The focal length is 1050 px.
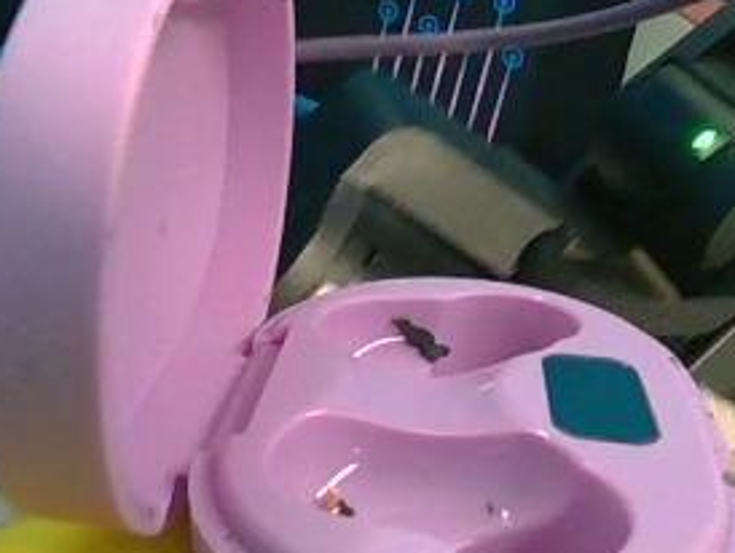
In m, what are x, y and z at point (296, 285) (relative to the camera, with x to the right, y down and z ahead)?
(-0.014, 0.001, 0.216)

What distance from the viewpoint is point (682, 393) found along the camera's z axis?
83 mm

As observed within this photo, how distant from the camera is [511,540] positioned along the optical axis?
7.4 cm

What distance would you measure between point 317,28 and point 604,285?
0.669 meters

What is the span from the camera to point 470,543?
7.5cm

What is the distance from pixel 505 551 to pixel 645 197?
0.641ft

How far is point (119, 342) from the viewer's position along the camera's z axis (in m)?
0.069

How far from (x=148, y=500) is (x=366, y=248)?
6.04 inches

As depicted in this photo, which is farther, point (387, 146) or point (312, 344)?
point (387, 146)

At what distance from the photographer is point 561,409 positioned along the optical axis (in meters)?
0.080

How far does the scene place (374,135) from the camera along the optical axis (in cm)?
21.7

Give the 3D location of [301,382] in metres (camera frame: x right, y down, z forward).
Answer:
(-0.005, 0.008, 0.084)

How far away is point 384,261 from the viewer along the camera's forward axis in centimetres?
22.3

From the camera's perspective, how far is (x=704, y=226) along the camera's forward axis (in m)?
0.232

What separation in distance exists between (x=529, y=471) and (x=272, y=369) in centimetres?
2.3

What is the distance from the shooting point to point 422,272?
0.747 ft

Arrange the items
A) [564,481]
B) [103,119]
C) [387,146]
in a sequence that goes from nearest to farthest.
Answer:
[103,119], [564,481], [387,146]

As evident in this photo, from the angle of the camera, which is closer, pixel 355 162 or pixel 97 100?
pixel 97 100

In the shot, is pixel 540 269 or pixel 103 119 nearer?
pixel 103 119

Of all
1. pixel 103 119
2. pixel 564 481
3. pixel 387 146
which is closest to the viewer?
pixel 103 119

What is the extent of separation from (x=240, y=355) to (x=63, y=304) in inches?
1.49

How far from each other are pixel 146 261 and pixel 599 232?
0.652 ft

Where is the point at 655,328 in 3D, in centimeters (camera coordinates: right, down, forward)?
(6.4, 1.1, 22.9)
